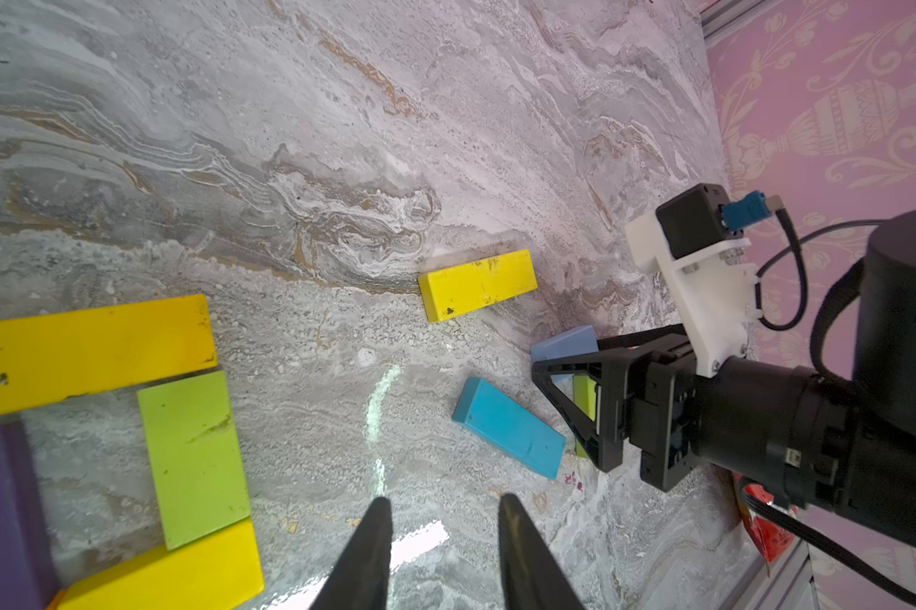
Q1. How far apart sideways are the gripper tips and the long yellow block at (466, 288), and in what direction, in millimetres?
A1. Something like 13mm right.

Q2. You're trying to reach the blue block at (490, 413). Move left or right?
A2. The answer is right.

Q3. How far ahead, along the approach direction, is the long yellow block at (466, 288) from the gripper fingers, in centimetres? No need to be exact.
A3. About 15cm, forward only.

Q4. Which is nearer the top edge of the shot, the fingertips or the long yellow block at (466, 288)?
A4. The long yellow block at (466, 288) is closer to the top edge than the fingertips.

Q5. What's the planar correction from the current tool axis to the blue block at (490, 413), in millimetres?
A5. The gripper should go 28mm right and 69mm down.

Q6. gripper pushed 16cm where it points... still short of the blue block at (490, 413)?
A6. No.

